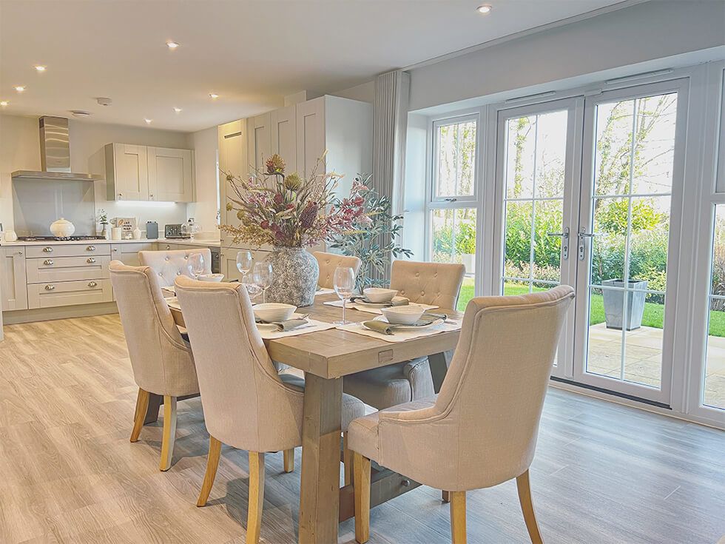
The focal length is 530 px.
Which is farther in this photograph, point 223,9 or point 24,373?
point 24,373

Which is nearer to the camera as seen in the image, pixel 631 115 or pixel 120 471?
pixel 120 471

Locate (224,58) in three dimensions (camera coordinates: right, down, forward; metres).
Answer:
(-1.12, -1.73, 4.31)

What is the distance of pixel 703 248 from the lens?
314 cm

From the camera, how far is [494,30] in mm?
3625

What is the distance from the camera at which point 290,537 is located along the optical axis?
6.59ft

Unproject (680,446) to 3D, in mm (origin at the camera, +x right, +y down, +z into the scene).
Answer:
(1707, 936, 2840)

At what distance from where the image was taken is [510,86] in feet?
12.6

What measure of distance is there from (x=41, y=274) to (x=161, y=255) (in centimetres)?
371

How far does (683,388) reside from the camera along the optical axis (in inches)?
128

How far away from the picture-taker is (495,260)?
14.3 ft

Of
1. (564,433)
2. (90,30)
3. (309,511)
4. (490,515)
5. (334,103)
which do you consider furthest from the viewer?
(334,103)

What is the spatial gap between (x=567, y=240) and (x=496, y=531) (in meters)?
2.36

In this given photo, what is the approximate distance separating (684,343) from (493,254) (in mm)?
1545

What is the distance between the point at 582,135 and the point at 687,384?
1.76 meters

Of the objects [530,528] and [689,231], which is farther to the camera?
[689,231]

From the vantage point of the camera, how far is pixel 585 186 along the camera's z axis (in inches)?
146

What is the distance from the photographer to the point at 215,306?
70.5 inches

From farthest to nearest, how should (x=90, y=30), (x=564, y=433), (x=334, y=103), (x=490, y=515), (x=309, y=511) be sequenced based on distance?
(x=334, y=103) > (x=90, y=30) > (x=564, y=433) > (x=490, y=515) > (x=309, y=511)

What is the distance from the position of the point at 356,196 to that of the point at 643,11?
85.0 inches

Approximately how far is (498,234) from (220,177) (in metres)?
4.24

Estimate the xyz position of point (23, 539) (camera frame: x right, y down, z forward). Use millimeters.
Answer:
(-1274, 1003, 1990)

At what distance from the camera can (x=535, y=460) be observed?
105 inches
